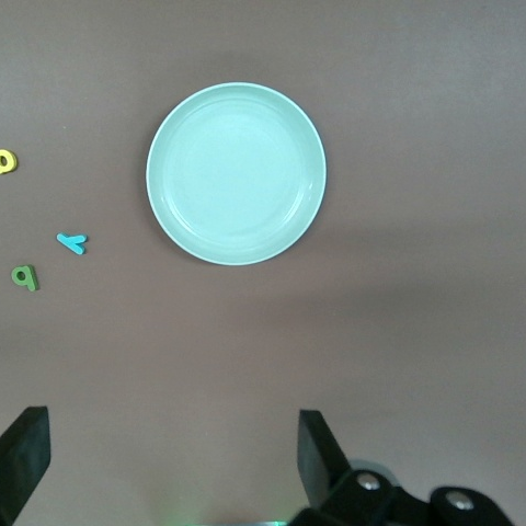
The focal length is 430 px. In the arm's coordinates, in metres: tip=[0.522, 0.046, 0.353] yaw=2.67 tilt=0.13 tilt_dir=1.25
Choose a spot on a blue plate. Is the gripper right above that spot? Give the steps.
Blue plate: pixel (238, 169)
Where the gripper would land: (187, 247)
Error right in the image ≈ 0.059 m
Error up in the image ≈ 0.086 m
Image right, in the arm's axes = (cos(yaw), sin(yaw)) = (cos(2.67), sin(2.67)) = (-0.891, 0.454)
Image up, in the arm's axes = (-sin(yaw), cos(yaw)) = (-0.454, -0.891)
Move = error right * image right + error up * image up = 0.059 * (-0.891, 0.454) + 0.086 * (-0.454, -0.891) = (-0.092, -0.050) m
Target = tip + move = (0.522, 0.046) + (-0.092, -0.050) = (0.430, -0.004) m
Length of the move = sqrt((-0.092)^2 + (-0.050)^2) = 0.105 m
Lined up (within 0.02 m)? 0.105 >= 0.02, so no
